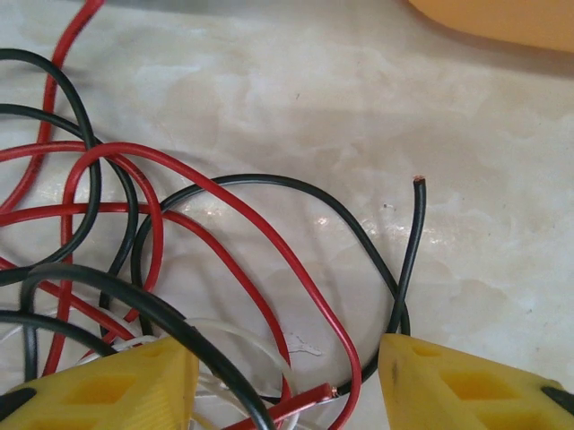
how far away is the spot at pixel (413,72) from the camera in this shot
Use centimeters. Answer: I'd estimate 12.2 cm.
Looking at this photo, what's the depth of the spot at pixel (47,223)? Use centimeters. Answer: The spot at pixel (47,223) sits about 12.0 cm away.
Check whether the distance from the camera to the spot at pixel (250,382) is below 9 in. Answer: yes
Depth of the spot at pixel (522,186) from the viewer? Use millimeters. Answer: It's roughly 127 mm from the lens.
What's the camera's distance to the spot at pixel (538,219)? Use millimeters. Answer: That's 128 mm.
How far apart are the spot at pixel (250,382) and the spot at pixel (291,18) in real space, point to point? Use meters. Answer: 0.128 m
